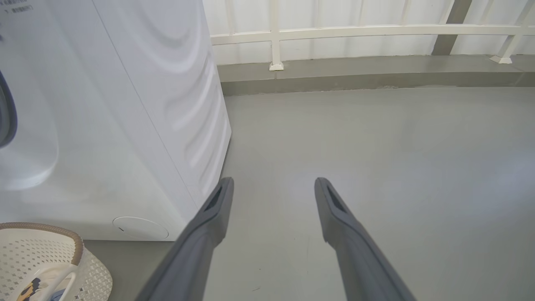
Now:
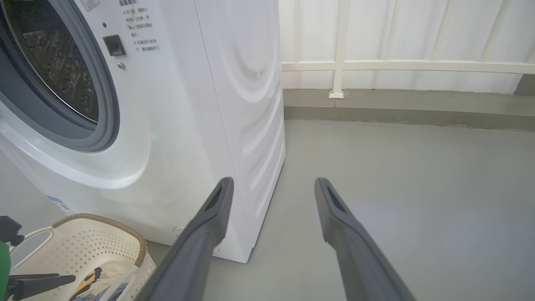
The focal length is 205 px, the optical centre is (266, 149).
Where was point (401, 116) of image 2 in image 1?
[337, 83]
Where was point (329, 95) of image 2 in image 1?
[270, 68]
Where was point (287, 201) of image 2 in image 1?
[237, 175]
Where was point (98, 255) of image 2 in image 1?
[34, 267]
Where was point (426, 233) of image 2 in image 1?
[361, 182]
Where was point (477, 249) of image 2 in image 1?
[403, 188]
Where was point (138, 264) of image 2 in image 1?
[76, 262]
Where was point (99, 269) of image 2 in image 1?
[37, 280]
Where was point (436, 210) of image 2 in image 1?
[368, 161]
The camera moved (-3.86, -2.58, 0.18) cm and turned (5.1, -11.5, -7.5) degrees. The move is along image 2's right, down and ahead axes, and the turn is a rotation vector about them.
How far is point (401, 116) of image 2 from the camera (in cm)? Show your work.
In image 1: (337, 83)
Lens distortion: small
Corrected for the turn = (337, 83) rotated by (-5.1, 11.5, 7.5) degrees = (393, 110)
Shift in x = 393 - 401 = -8 px, too small to triangulate
Estimated depth ≈ 82.8 cm
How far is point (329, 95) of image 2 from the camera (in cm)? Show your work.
In image 1: (270, 68)
Lens distortion: small
Corrected for the turn = (270, 68) rotated by (-5.1, 11.5, 7.5) degrees = (321, 90)
Shift in x = 321 - 329 = -8 px, too small to triangulate
Estimated depth ≈ 93.3 cm
